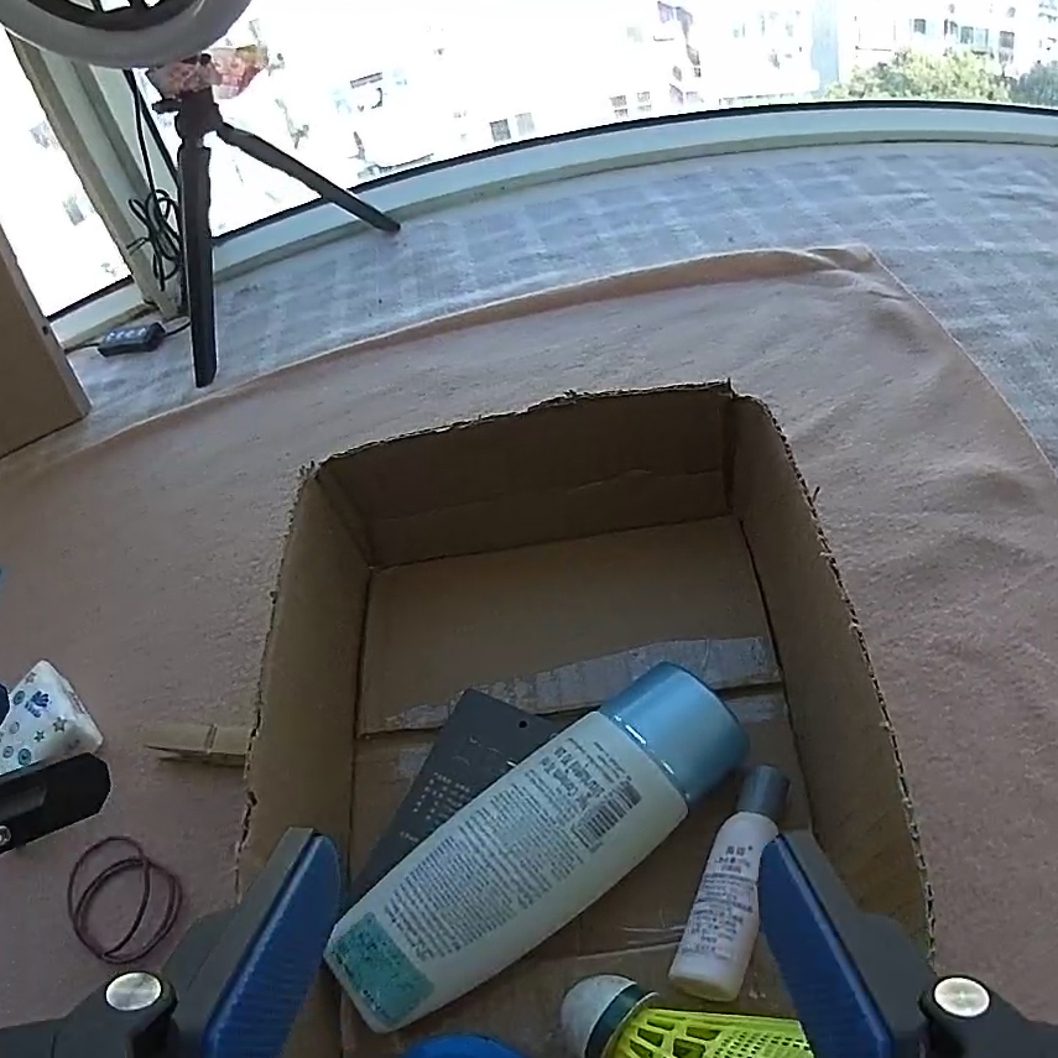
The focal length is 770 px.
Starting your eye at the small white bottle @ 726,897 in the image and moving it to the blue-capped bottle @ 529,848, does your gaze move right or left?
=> Left.
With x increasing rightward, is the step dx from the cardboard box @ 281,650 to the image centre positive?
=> Yes.
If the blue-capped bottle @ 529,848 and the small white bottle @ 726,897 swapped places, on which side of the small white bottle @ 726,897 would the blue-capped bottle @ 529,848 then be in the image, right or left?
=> Right.
